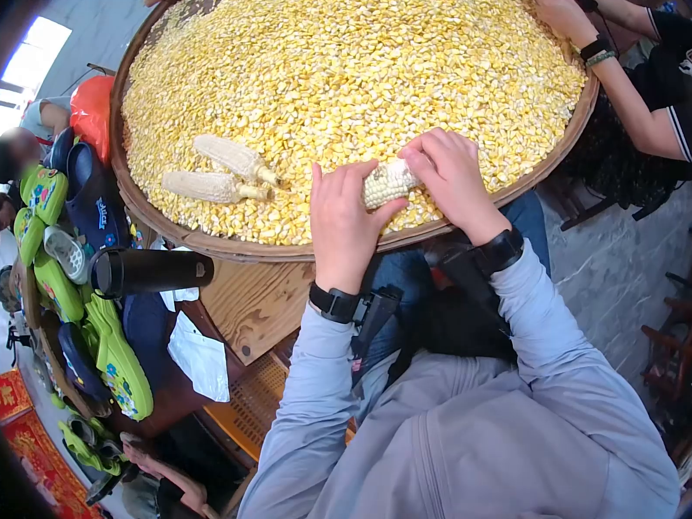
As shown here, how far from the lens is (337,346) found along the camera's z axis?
0.984ft

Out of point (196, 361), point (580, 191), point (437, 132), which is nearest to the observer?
point (437, 132)

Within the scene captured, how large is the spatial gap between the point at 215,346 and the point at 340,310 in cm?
33.8

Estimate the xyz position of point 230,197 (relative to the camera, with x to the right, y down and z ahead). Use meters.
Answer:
(-0.174, -0.090, 0.364)

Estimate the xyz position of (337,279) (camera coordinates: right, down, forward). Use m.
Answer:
(-0.009, 0.021, 0.292)

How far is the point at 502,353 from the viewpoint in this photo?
33.9cm

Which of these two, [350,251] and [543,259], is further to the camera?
[543,259]

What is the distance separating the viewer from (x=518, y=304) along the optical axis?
0.844ft

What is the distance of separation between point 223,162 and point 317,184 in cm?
17.3

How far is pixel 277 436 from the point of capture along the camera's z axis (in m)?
0.28

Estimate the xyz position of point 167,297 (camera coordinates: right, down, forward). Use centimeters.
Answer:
(-37.9, 8.0, 46.8)

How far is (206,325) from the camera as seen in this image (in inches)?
18.94

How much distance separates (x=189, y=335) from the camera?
0.49 meters

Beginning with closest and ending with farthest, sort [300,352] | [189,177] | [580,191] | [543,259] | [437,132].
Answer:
[437,132] → [300,352] → [189,177] → [543,259] → [580,191]

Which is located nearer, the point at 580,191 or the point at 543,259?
the point at 543,259

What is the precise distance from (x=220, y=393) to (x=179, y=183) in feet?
1.38

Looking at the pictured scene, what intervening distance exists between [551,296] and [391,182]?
0.771ft

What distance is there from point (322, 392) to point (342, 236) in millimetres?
191

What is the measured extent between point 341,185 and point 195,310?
422 millimetres

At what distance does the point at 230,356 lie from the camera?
482 millimetres

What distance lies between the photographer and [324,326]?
0.955 ft

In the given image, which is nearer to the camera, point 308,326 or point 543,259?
point 308,326

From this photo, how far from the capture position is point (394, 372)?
0.37 metres
